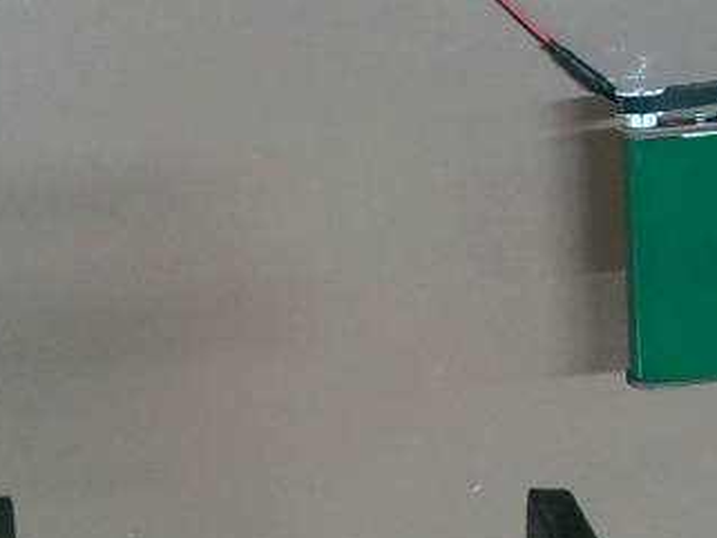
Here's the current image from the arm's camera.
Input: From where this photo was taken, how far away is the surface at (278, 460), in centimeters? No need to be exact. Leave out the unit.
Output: 62
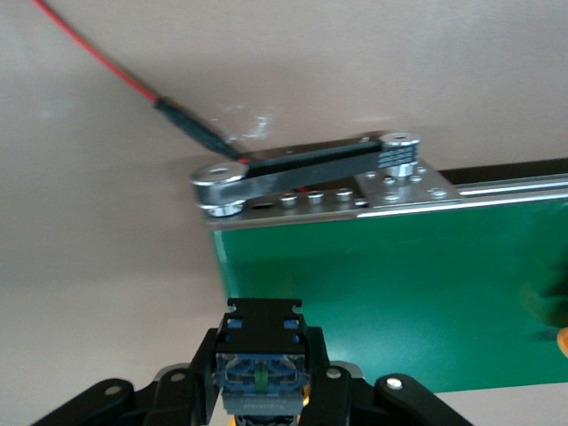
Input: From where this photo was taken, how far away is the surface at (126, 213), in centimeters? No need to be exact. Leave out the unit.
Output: 25
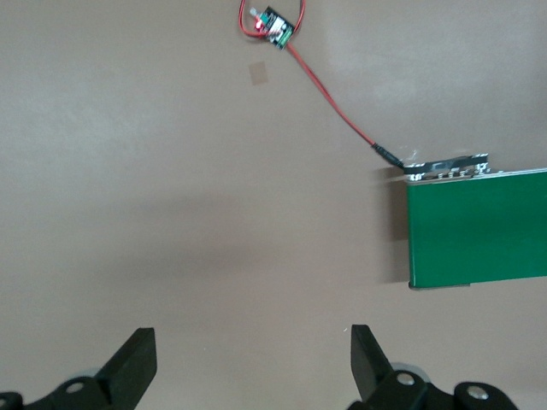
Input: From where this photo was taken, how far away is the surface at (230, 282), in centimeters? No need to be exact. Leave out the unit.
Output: 56
